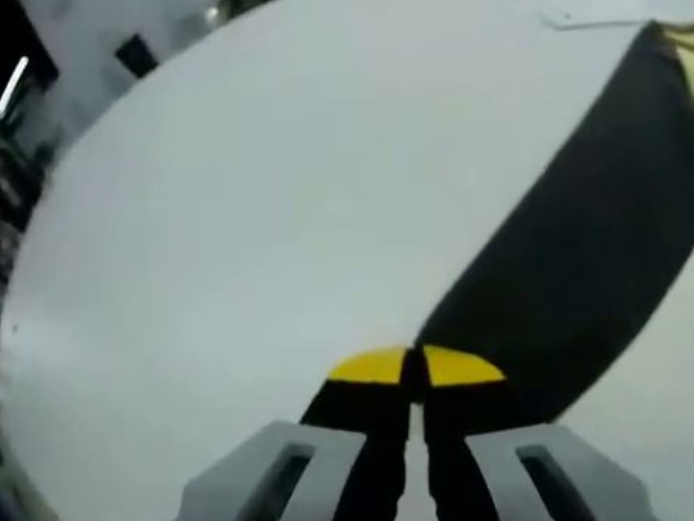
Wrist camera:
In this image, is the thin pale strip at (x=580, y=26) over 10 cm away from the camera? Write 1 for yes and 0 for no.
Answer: 1
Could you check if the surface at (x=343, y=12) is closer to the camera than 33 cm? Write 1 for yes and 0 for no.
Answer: 0
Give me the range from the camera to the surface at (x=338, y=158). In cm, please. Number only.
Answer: 24.7
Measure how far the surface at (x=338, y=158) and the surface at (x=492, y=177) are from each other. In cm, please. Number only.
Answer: 12.0
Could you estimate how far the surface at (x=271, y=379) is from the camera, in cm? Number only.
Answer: 18.6
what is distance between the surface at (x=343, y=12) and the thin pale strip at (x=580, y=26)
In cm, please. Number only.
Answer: 36.8
